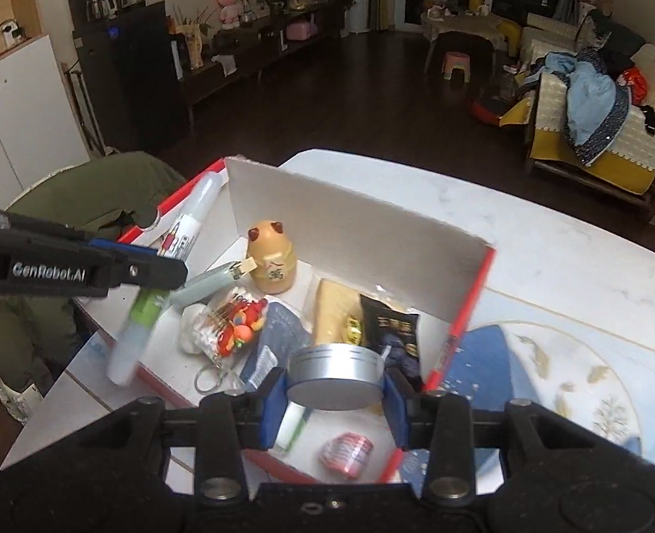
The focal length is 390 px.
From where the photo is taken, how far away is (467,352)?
34.3cm

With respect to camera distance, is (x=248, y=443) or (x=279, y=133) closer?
(x=248, y=443)

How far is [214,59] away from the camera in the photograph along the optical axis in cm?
238.0

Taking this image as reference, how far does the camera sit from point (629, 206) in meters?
1.619

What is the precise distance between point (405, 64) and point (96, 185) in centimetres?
324.6

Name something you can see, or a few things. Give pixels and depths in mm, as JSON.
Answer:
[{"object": "round silver tin", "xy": [334, 372], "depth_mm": 127}, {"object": "yellow figurine", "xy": [272, 258], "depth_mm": 357}]

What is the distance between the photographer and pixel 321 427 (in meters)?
0.296

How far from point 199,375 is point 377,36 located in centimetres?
456.9

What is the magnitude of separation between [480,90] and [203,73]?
6.801 ft

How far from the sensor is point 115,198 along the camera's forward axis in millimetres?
595

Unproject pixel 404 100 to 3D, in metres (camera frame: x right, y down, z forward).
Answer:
(0.528, -1.170, 2.524)

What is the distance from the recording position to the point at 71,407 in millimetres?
310

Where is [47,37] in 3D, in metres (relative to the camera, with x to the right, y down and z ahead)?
(-1.291, -1.074, 1.207)

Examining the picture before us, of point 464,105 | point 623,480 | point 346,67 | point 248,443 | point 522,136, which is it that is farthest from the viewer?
point 346,67

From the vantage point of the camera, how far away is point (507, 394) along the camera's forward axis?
0.309 m

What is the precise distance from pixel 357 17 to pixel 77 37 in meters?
3.354

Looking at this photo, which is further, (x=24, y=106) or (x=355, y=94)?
(x=355, y=94)

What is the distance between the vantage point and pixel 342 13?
3693 millimetres
